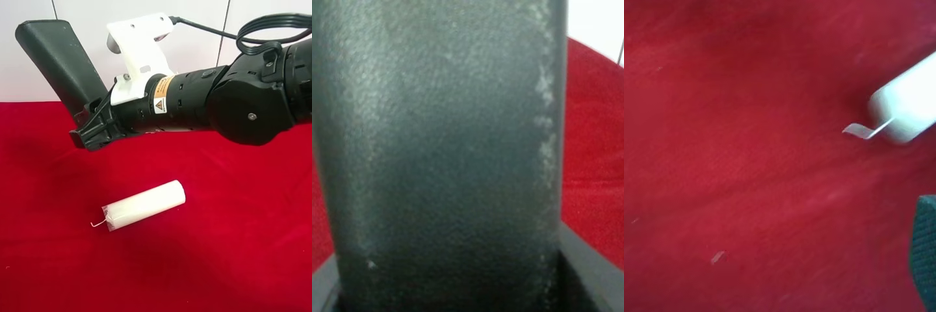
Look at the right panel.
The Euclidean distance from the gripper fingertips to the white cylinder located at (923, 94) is 332mm.
